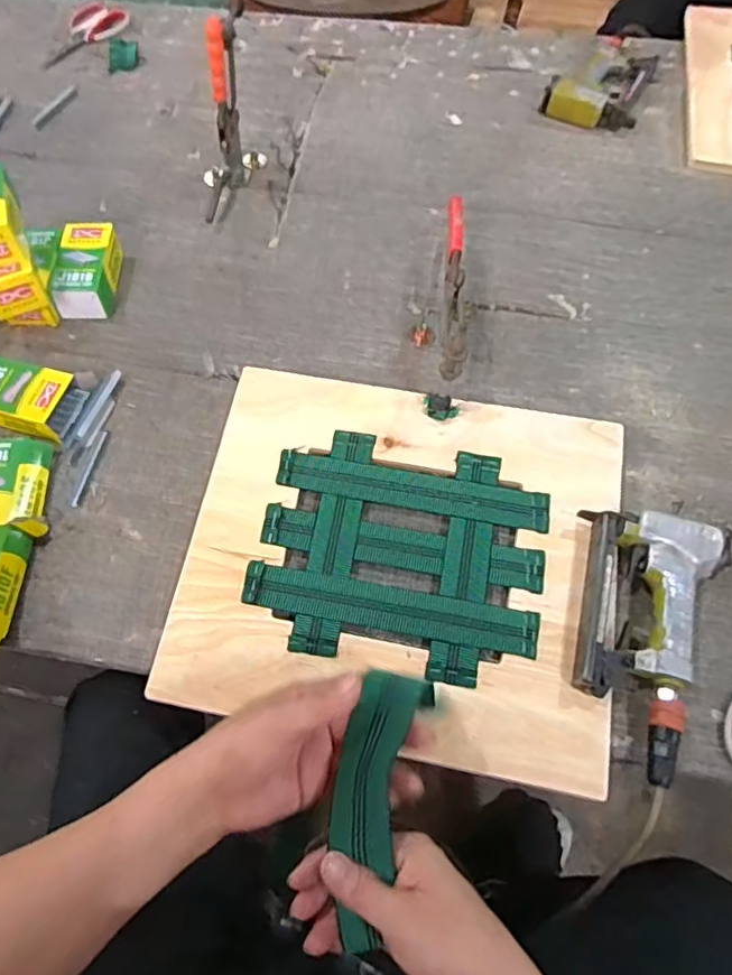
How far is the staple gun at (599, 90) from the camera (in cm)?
102.3
